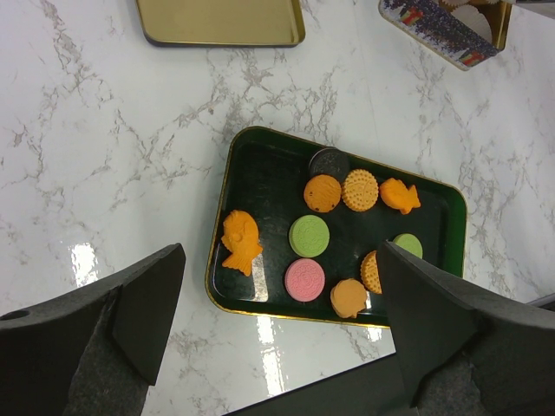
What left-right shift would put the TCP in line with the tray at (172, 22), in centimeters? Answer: 10.8 centimeters to the left to line up with the tray at (172, 22).
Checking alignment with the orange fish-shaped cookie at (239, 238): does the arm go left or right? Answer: Pretty sure it's left.
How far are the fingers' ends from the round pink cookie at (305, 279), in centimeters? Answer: Approximately 21.3 centimeters.
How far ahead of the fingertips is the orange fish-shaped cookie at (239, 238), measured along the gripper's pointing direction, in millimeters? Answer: The orange fish-shaped cookie at (239, 238) is 104 millimeters ahead.
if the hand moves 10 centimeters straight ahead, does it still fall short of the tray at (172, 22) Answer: yes
